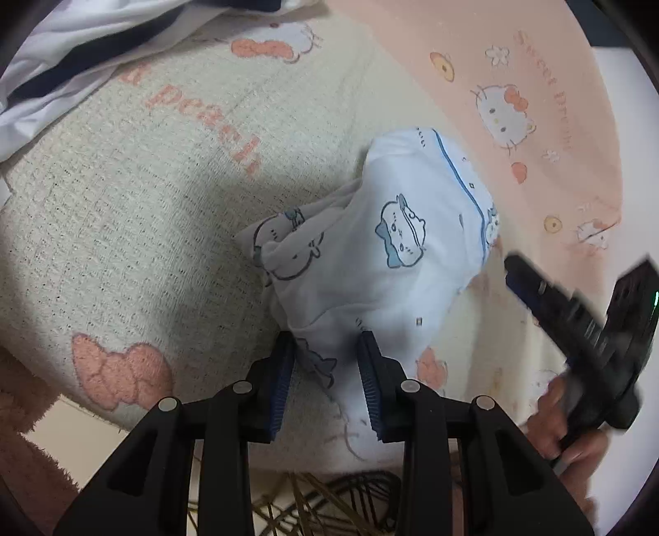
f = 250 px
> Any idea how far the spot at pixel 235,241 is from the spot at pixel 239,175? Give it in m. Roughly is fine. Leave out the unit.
0.04
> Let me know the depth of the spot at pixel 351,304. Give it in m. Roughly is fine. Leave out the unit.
0.12
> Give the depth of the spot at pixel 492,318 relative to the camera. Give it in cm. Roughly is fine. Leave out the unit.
29
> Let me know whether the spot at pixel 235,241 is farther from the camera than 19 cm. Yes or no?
No
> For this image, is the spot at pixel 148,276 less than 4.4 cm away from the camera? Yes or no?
No
